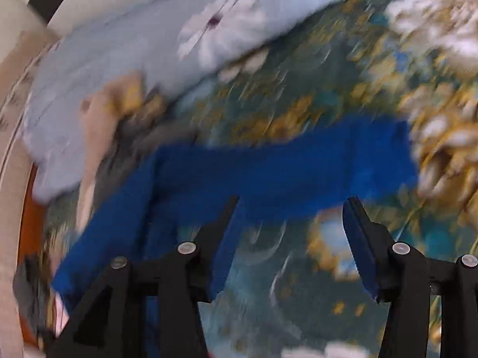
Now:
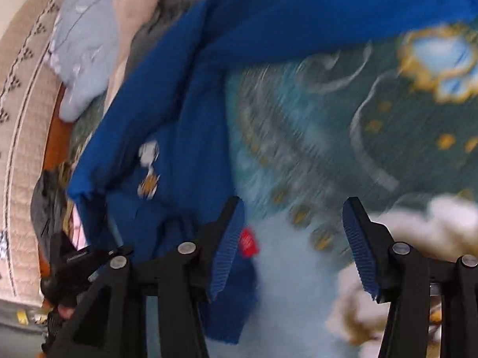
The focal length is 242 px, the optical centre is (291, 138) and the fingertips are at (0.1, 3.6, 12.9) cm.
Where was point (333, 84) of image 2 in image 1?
[256, 256]
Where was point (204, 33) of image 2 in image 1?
[156, 186]
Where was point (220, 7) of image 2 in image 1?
[168, 162]
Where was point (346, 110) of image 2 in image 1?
[266, 278]
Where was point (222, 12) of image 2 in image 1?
[170, 167]
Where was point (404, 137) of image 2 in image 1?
[308, 302]
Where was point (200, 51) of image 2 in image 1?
[154, 207]
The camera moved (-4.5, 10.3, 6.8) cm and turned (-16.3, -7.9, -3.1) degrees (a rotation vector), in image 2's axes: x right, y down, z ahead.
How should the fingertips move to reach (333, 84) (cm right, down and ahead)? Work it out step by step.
Same point in image 1: (256, 256)
Lens distortion: too large to triangulate
Estimated depth ~ 20.9 cm
Right of the camera ~ 3.7 cm
Down from the camera ~ -4.8 cm
From the fingertips = (right, down, depth) - fingertips = (3.7, -4.8, 20.9) - (0.1, 3.6, 12.9) = (3.6, -8.4, 8.0) cm
Between the fingers? no
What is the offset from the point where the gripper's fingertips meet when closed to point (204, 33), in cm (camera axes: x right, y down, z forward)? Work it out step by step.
Same point in image 1: (156, 186)
Lens distortion: too large to triangulate
Estimated depth ~ 27.7 cm
Right of the camera ~ -11.2 cm
Down from the camera ~ -13.5 cm
From the fingertips = (right, down, depth) - fingertips = (-11.2, -13.5, 27.7) - (0.1, 3.6, 12.9) = (-11.3, -17.1, 14.8) cm
Between the fingers? no
